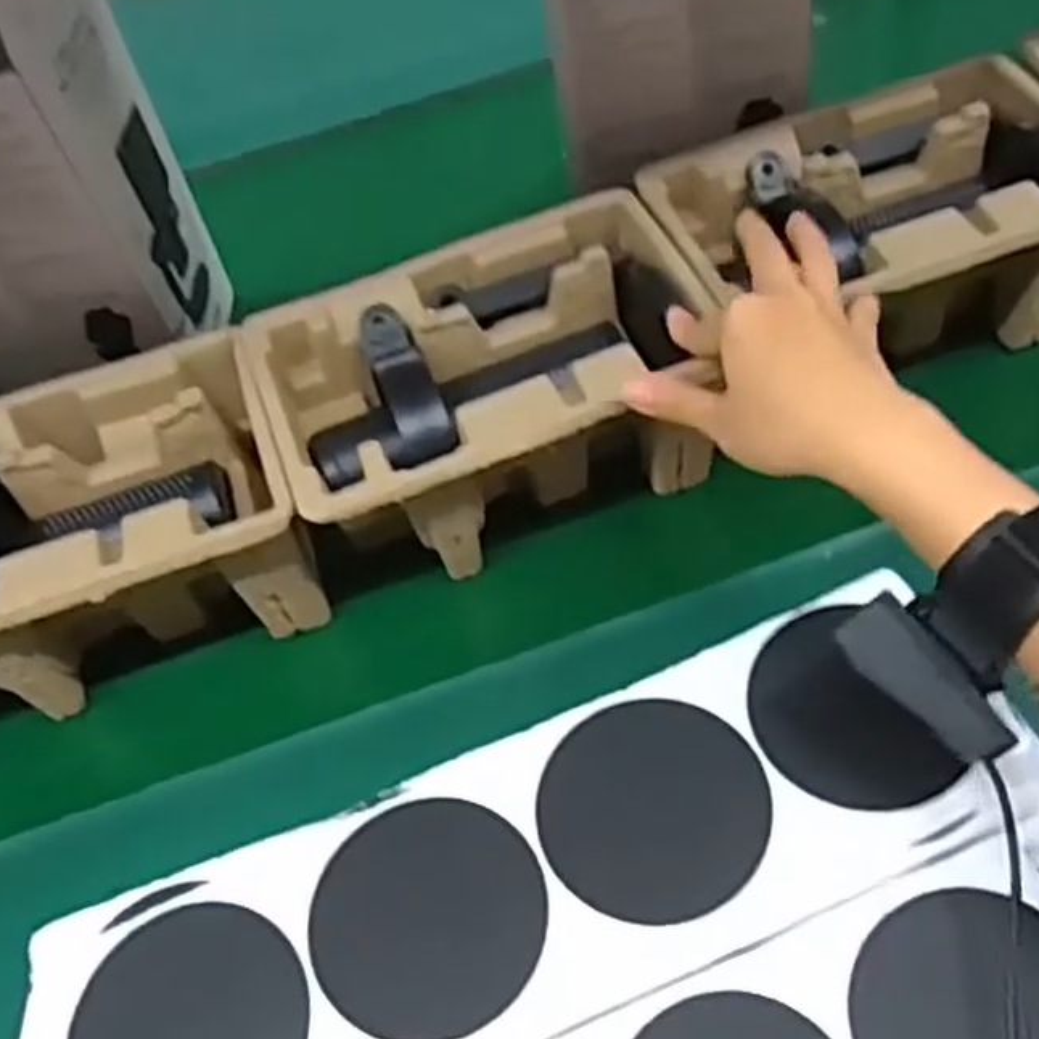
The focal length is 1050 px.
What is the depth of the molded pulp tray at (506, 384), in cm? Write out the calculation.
Opposite edges: (282, 459), (713, 303)
Real span ≈ 24.6 cm
Apparent span = sqrt((713 - 282)^2 + (459 - 303)^2) = 458 px
Distance = focal length * real span / apparent span = 1050 * 24.6 / 458 = 56.4 cm
